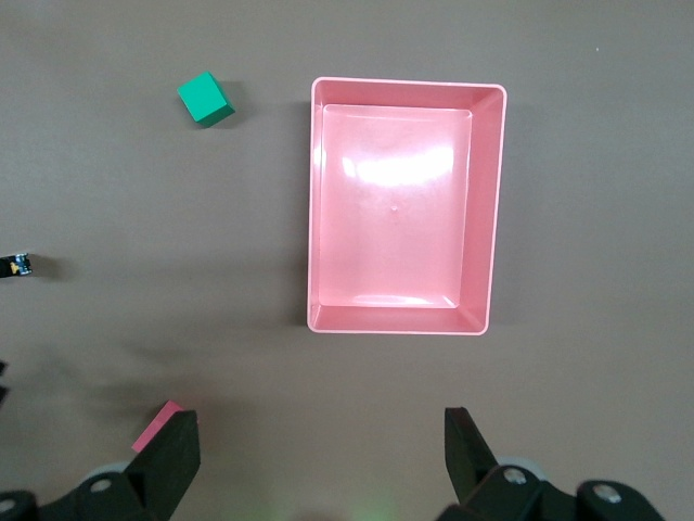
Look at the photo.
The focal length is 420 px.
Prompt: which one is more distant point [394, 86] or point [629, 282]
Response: point [629, 282]

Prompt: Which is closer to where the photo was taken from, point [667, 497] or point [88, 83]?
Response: point [88, 83]

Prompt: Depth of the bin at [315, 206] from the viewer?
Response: 57.7 centimetres

